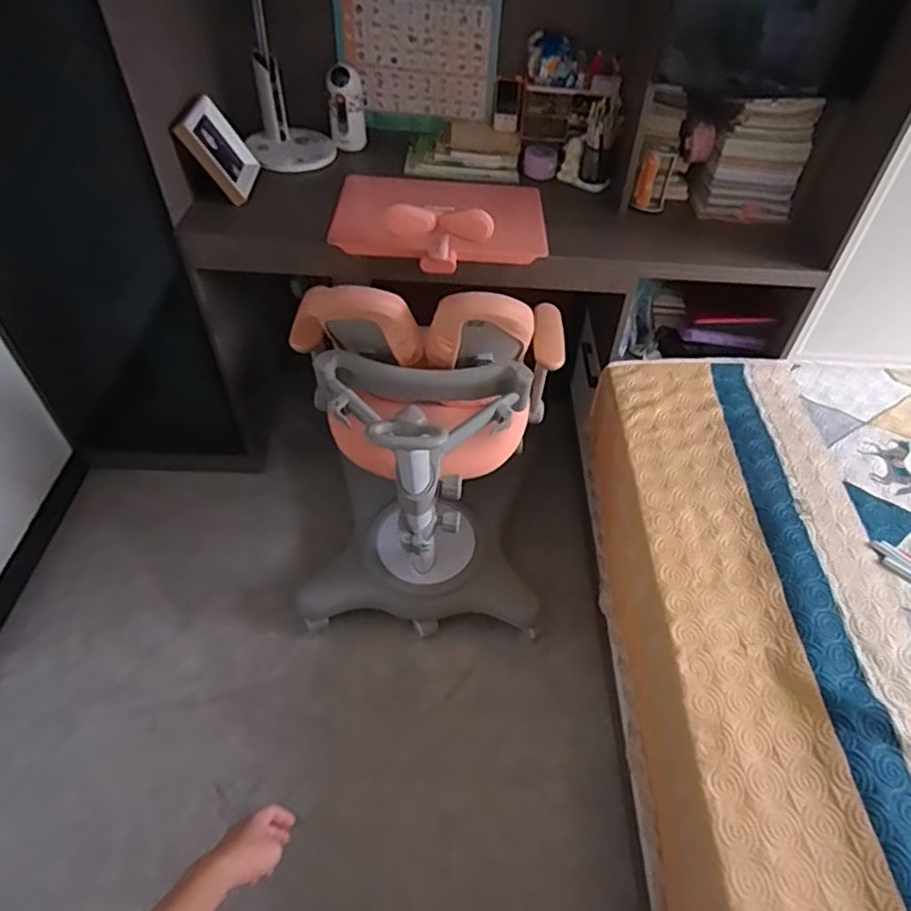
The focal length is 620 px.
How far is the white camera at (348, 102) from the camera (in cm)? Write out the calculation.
Edges: (343, 62), (351, 152)
Actual size ≈ 21.7 cm
Apparent size = √((351 - 343)² + (152 - 62)²) = 90 px
Depth = focal length × actual size / apparent size = 620 × 21.7 / 90 = 149.5 cm
